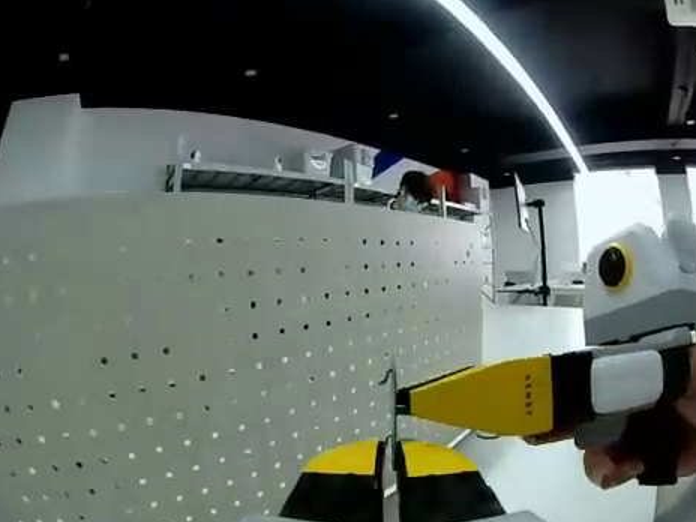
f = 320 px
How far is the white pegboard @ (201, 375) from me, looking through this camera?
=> 22.0 centimetres.
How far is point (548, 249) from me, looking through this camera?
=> 468.6 centimetres.
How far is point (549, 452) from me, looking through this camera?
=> 36.3 centimetres.
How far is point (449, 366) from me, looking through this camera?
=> 43.5 centimetres.
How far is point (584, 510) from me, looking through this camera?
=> 21.2 centimetres.
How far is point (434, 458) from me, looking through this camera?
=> 8.0 centimetres.
